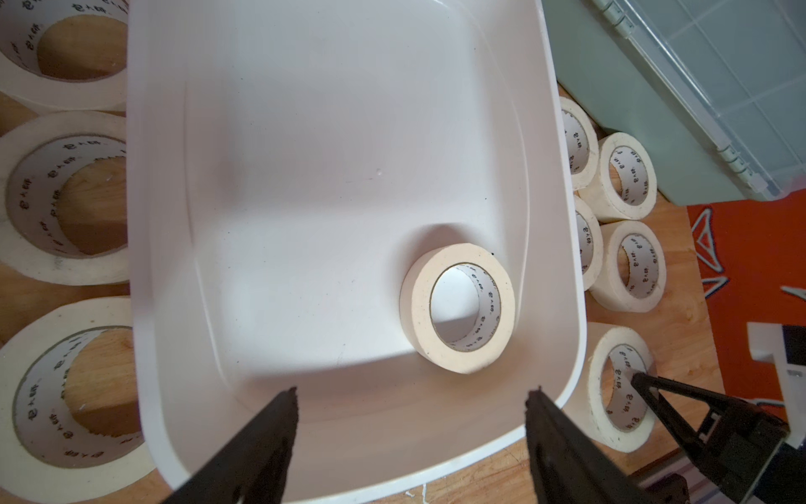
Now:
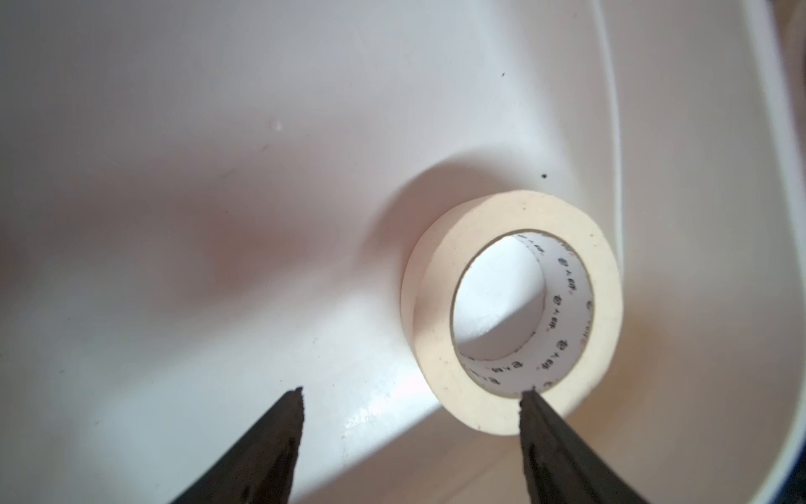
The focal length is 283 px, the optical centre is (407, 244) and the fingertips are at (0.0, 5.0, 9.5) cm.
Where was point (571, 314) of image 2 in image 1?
[487, 323]
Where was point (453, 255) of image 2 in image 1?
[438, 263]
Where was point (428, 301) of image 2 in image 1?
[420, 286]
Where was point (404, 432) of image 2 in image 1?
[379, 360]
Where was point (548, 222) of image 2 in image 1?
[488, 267]
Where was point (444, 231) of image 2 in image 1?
[435, 252]
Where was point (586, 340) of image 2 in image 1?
[491, 335]
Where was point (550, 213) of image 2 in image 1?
[490, 263]
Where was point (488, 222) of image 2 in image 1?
[460, 253]
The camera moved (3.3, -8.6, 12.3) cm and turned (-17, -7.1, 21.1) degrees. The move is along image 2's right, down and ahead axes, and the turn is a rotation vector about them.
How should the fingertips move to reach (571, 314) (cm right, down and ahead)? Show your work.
Match in image 1: (487, 323)
Lens distortion: small
With the camera's turn undone = (487, 323) rotated by (17, 7.1, -21.1) degrees = (532, 199)
Parallax in y = 199 − 314 = -115 px
Pixels from centre = 199 − 244 = -45 px
Depth = (focal length × move down − pixels from centre × move ahead) ÷ parallax = (283 × (-8.6) − (-45) × 12.3) ÷ (-115) = (-2433.8 − (-553.5)) ÷ (-115) = -1880.3 ÷ (-115) = 16.4 cm
Right of the camera ≈ 9.6 cm
Down from the camera ≈ 3.8 cm
Offset = (right, down, depth) − fingertips = (9.6, 3.8, 16.4) − (0.0, 5.0, 9.5) = (9.6, -1.2, 6.9) cm
Would closing now pinch that exact spot? no
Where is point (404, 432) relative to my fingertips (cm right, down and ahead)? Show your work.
Match in image 1: (379, 360)
Lens distortion: small
With the camera's turn undone = (379, 360) rotated by (17, 7.1, -21.1) degrees = (440, 268)
Parallax in y = 268 − 432 = -164 px
Pixels from centre = 268 − 244 = 24 px
Depth = (focal length × move down − pixels from centre × move ahead) ÷ parallax = (283 × (-8.6) − 24 × 12.3) ÷ (-164) = (-2433.8 − 295.2) ÷ (-164) = -2729 ÷ (-164) = 16.6 cm
Right of the camera ≈ -0.2 cm
Down from the camera ≈ 10.4 cm
Offset = (right, down, depth) − fingertips = (-0.2, 10.4, 16.6) − (0.0, 5.0, 9.5) = (-0.2, 5.4, 7.1) cm
Would closing now pinch that exact spot? no
